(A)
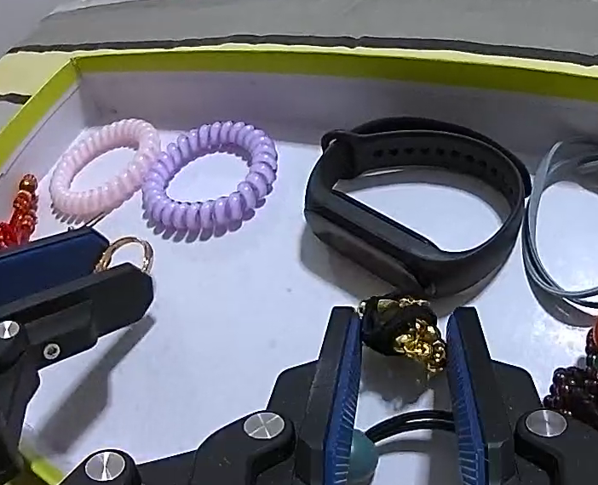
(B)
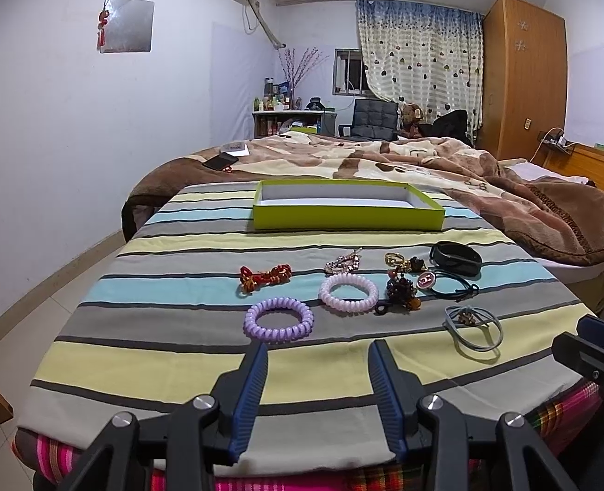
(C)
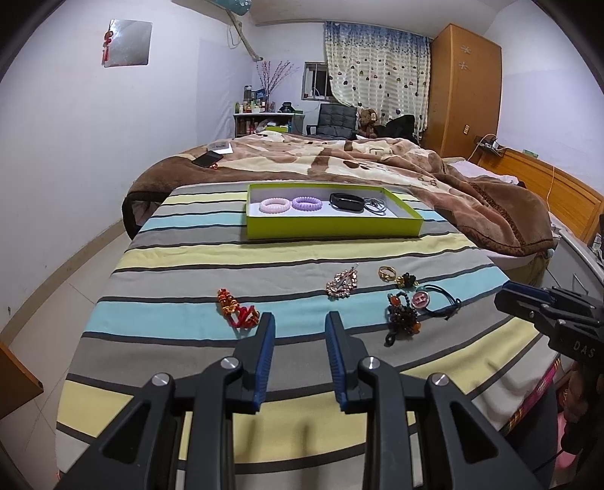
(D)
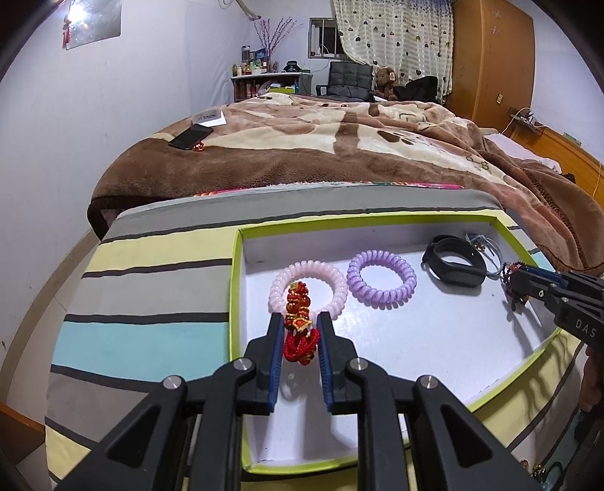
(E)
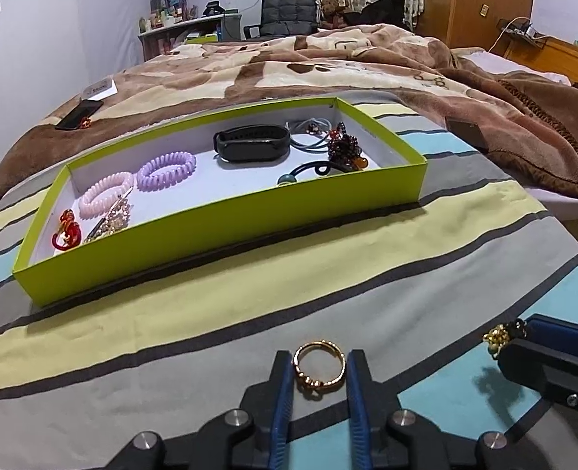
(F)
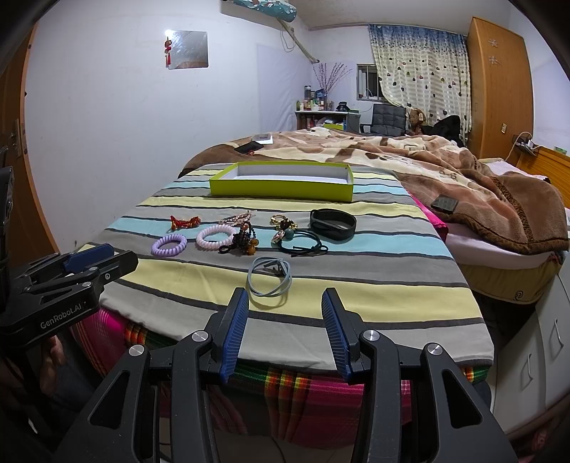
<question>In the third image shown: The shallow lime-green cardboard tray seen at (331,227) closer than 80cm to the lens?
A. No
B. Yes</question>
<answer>B. Yes</answer>
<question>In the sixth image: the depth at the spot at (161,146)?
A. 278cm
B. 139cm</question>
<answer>B. 139cm</answer>
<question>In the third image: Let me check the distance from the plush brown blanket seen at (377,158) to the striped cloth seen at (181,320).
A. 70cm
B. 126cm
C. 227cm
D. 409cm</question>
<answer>B. 126cm</answer>
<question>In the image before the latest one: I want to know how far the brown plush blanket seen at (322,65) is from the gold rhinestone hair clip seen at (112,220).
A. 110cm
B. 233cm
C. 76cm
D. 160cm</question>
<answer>C. 76cm</answer>
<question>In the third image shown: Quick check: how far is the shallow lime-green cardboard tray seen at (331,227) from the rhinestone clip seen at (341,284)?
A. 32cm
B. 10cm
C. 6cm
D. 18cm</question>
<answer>B. 10cm</answer>
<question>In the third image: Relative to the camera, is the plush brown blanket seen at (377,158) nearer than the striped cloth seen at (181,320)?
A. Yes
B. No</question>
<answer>B. No</answer>
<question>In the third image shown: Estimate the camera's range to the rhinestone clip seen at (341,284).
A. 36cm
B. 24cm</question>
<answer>B. 24cm</answer>
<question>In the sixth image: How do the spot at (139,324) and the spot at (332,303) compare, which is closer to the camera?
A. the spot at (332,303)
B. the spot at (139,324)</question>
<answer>A. the spot at (332,303)</answer>
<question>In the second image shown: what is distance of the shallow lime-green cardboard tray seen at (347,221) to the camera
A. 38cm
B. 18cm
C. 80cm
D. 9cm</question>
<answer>A. 38cm</answer>
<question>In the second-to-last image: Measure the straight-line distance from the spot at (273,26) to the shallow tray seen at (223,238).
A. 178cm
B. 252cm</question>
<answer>B. 252cm</answer>
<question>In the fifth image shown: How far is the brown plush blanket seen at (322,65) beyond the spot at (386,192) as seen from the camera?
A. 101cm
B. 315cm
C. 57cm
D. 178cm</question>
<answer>C. 57cm</answer>
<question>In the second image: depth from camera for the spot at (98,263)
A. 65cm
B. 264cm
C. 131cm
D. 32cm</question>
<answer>C. 131cm</answer>
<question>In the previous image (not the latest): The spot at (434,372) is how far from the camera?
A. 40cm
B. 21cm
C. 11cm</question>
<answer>C. 11cm</answer>
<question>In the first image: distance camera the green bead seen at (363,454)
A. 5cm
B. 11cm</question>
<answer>B. 11cm</answer>
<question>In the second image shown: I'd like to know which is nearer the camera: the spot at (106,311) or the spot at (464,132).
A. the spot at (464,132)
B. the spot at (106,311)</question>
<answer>B. the spot at (106,311)</answer>
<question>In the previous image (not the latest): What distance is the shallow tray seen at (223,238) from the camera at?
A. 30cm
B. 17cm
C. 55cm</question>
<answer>B. 17cm</answer>
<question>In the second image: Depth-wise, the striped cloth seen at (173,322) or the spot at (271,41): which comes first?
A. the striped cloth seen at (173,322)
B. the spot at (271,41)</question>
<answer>A. the striped cloth seen at (173,322)</answer>
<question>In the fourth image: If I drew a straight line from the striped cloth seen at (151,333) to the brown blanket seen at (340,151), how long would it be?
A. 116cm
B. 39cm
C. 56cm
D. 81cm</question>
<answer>C. 56cm</answer>
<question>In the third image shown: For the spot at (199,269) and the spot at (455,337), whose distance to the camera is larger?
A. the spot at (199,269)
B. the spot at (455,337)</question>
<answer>A. the spot at (199,269)</answer>
